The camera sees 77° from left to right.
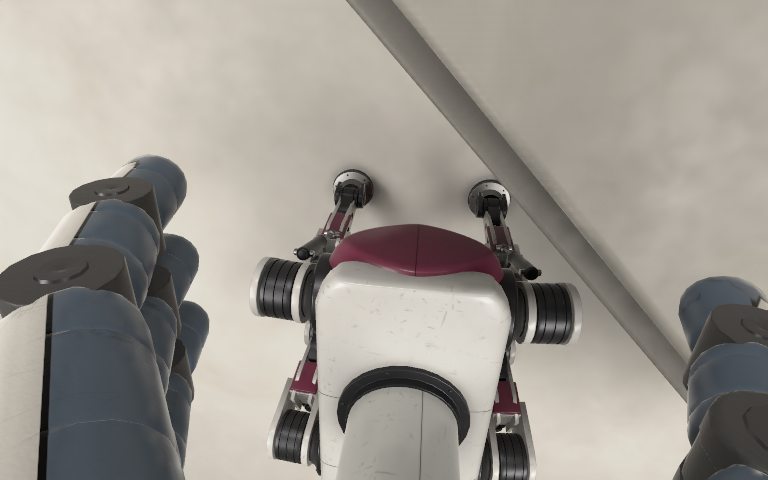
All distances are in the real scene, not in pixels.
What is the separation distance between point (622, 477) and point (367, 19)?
1729mm

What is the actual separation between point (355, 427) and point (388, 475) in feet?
0.332

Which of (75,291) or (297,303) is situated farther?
(297,303)

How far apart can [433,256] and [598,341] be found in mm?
863

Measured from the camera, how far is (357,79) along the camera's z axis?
103.6cm

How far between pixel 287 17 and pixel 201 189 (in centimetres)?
46.8

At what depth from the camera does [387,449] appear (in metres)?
0.576

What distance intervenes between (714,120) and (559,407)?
1.339 meters

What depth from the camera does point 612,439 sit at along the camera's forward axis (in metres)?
1.477

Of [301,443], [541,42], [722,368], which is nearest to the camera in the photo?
[722,368]

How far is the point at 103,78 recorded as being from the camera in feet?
3.573

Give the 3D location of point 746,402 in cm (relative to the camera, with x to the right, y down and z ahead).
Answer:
(6.3, 2.8, 8.4)

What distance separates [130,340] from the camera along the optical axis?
64 mm

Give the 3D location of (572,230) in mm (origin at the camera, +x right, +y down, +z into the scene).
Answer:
(139, -7, 356)

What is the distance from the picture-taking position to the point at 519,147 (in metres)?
0.288

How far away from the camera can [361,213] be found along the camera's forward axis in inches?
46.82

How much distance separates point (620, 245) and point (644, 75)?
10.6cm

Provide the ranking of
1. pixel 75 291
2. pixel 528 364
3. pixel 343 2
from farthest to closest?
pixel 528 364, pixel 343 2, pixel 75 291

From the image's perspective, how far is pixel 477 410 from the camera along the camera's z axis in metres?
0.704

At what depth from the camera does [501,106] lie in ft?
0.905

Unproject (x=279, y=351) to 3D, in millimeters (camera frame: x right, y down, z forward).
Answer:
(-311, 332, 1435)

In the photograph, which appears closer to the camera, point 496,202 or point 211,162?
point 496,202

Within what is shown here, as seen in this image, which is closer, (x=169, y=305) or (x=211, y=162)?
(x=169, y=305)
